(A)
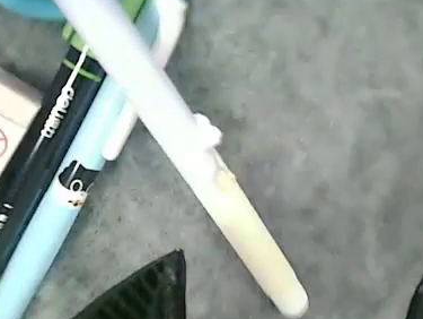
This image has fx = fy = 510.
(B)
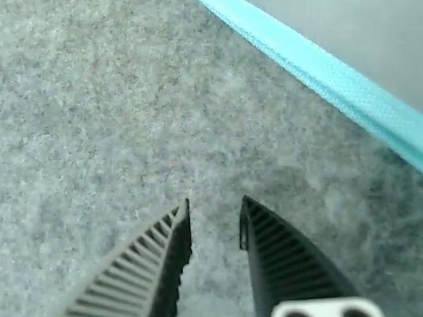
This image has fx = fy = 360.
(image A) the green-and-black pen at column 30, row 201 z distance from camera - 146 mm
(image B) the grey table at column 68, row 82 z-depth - 170 mm
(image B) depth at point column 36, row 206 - 170 mm
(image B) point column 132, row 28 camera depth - 163 mm
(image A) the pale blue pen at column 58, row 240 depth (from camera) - 150 mm
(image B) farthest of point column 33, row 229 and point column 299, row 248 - point column 33, row 229
